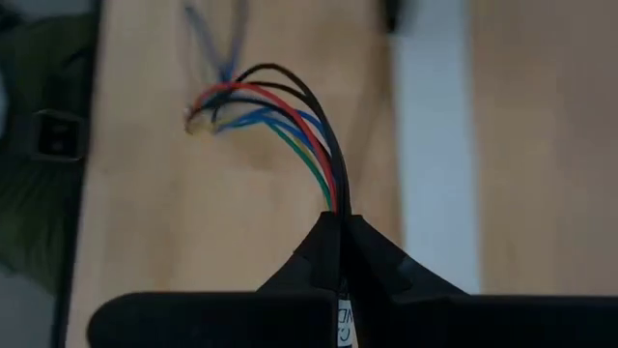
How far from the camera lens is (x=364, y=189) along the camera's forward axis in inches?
9.97

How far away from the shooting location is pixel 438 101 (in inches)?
9.53

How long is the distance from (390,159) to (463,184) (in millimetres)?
56

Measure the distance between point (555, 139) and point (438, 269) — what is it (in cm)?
12.5

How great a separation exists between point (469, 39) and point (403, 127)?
85mm

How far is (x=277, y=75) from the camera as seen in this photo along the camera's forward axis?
28.2 centimetres

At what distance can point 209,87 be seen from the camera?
0.30m

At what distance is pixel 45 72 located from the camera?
12.15 inches

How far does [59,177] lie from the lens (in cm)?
33.4

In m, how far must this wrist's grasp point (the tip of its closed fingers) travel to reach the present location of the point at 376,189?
0.15

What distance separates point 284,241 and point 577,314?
0.780ft

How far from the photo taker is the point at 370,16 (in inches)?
10.43

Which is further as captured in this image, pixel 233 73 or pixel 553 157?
pixel 233 73

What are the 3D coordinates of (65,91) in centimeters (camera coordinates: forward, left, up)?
(31.6, 24.9, 8.7)

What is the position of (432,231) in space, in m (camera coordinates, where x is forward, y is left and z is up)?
(0.234, -0.091, -0.041)

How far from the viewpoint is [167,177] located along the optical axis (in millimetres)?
300

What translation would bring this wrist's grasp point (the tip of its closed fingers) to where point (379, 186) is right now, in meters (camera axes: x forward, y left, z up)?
(0.141, -0.045, 0.011)

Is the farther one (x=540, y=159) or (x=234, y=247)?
(x=234, y=247)

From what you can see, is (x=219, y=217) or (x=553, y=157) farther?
(x=219, y=217)

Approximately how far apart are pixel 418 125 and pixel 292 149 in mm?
105

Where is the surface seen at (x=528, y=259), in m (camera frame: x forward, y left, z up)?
(0.220, -0.154, -0.058)

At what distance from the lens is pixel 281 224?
0.27 m

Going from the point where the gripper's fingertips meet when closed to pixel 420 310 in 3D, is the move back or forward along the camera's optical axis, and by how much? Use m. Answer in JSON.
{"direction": "back", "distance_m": 0.062}

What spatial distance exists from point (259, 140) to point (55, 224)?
0.24 meters

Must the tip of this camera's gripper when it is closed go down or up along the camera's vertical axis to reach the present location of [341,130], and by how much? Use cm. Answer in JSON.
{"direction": "up", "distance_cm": 5.7}
